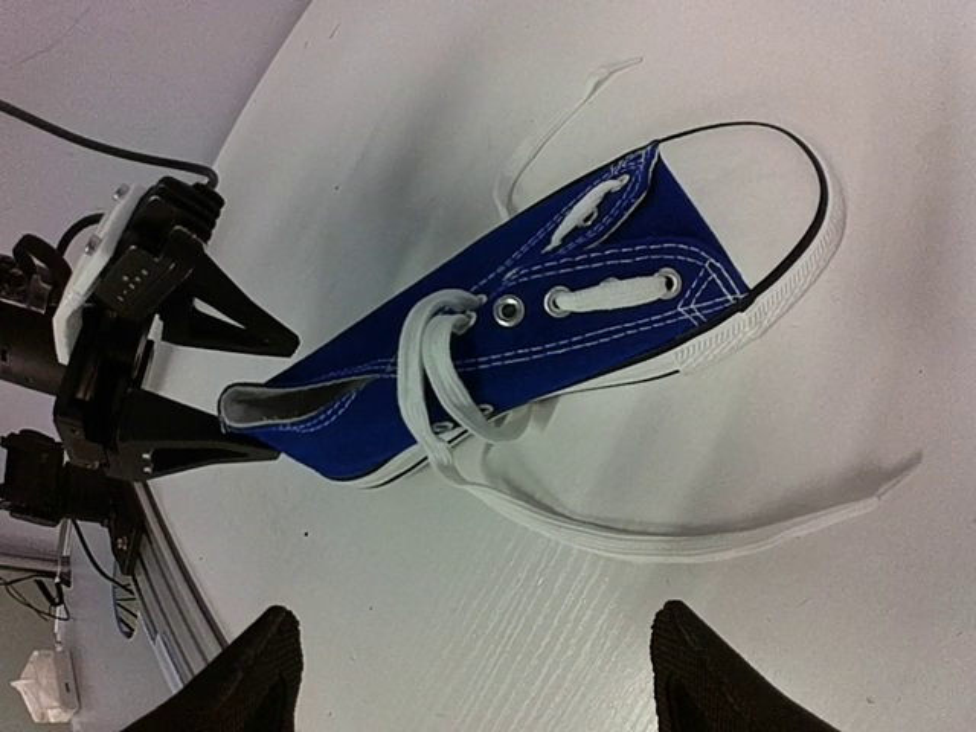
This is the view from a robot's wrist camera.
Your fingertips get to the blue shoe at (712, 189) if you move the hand 0.095 m right, 0.067 m up and 0.143 m forward.
